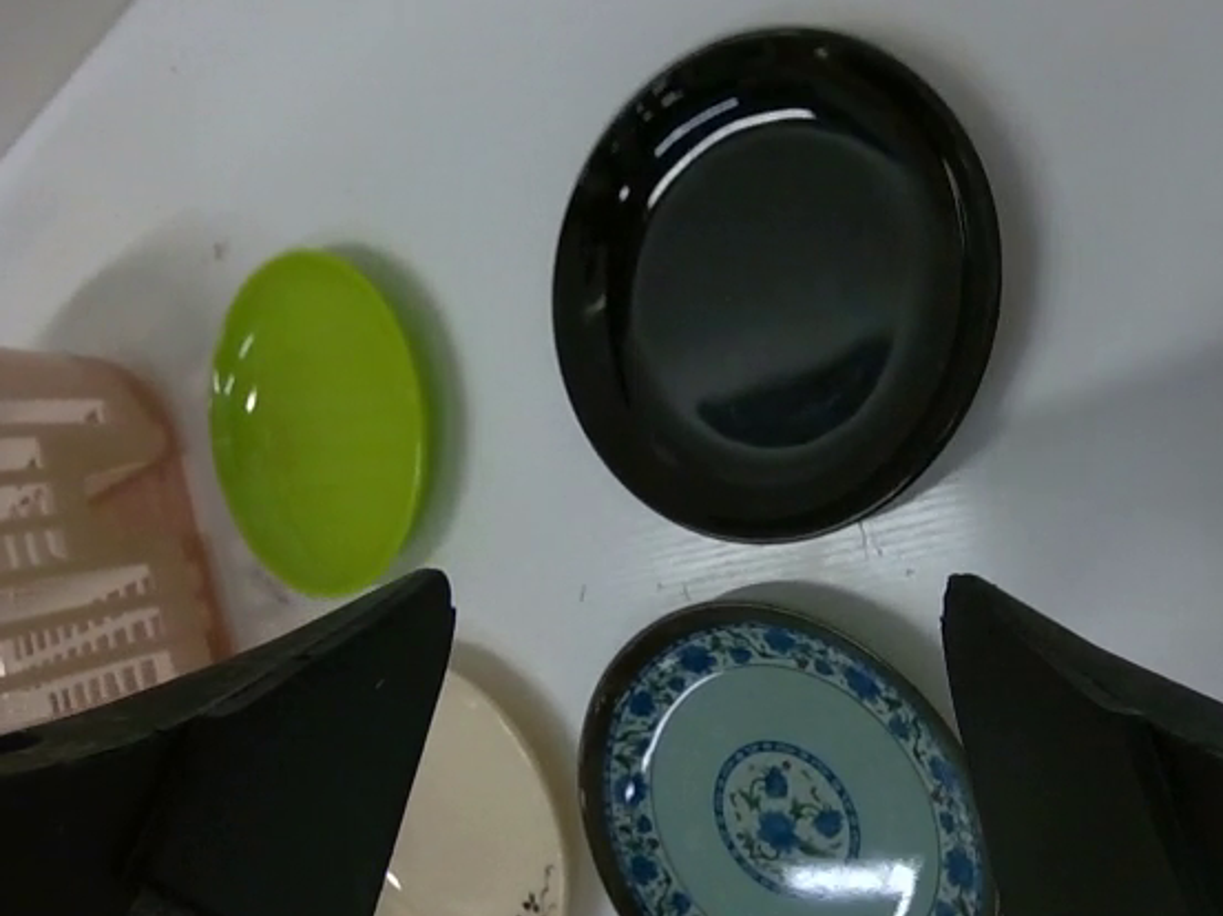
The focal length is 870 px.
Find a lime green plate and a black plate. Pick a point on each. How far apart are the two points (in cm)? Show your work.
Lime green plate: at (317, 421), depth ≈ 39.0 cm
Black plate: at (775, 277), depth ≈ 26.6 cm
Difference across the image ≈ 20.3 cm
Depth difference = 39.0 - 26.6 = 12.4 cm
Distance = √(difference across the image² + depth difference²) = √(20.3² + 12.4²) = 23.8 cm
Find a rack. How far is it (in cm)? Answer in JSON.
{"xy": [78, 532], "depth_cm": 40.3}
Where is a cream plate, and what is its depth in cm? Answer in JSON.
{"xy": [467, 864], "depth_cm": 36.8}
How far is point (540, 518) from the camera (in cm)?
33.2
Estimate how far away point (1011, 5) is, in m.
0.227
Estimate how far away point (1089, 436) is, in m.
0.228
